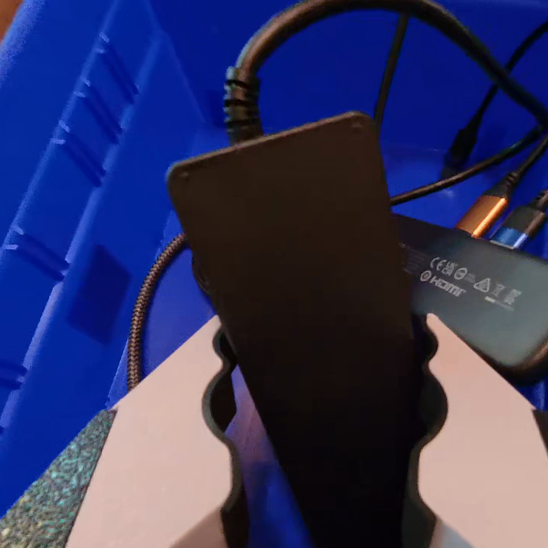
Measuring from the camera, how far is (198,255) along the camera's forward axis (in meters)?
0.102

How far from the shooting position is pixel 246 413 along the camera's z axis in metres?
0.201

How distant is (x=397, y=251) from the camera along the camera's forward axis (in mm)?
101

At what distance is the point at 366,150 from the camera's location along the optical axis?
0.097m

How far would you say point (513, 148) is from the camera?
186 millimetres

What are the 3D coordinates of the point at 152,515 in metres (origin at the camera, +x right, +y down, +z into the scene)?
(-0.020, 0.040, 0.066)

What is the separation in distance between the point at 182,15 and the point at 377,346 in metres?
0.204

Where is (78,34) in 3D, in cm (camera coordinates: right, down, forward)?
(-7.4, -8.9, 20.0)

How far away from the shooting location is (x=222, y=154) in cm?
9.8

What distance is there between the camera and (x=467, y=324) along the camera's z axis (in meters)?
0.129

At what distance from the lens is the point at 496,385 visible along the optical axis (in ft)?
0.296

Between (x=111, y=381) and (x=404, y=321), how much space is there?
169 mm

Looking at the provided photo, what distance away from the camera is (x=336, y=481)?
11.2 centimetres

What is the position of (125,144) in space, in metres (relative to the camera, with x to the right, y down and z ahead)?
(-0.067, -0.056, 0.225)
